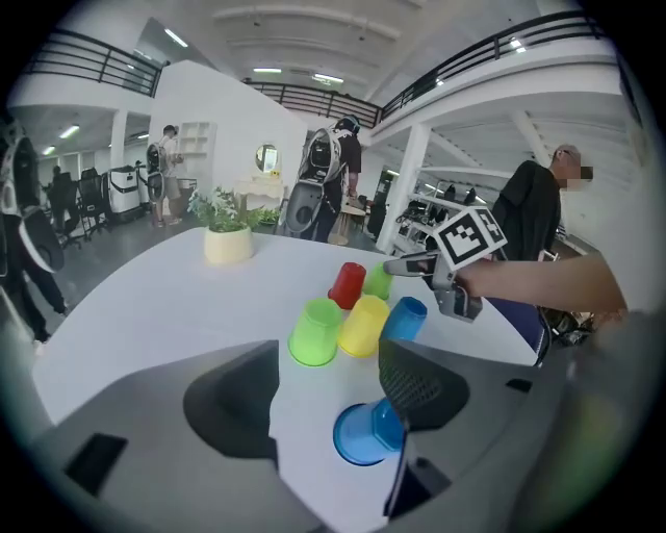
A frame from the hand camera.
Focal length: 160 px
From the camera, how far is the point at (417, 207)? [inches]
95.7 in

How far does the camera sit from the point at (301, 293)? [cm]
31.9 cm

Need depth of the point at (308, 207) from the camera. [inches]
51.9 in

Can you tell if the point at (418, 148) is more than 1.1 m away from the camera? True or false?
True

